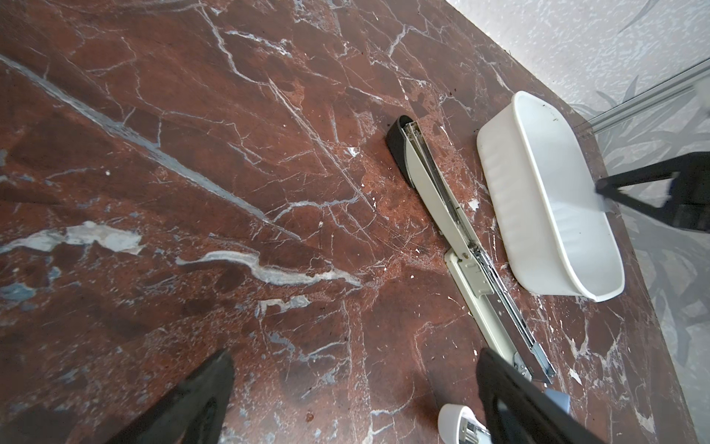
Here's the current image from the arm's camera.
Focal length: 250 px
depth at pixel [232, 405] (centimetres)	14.3
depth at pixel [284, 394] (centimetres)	15.7
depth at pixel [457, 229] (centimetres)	23.9
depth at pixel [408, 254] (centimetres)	23.8
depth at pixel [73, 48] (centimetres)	15.3
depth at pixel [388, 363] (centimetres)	19.7
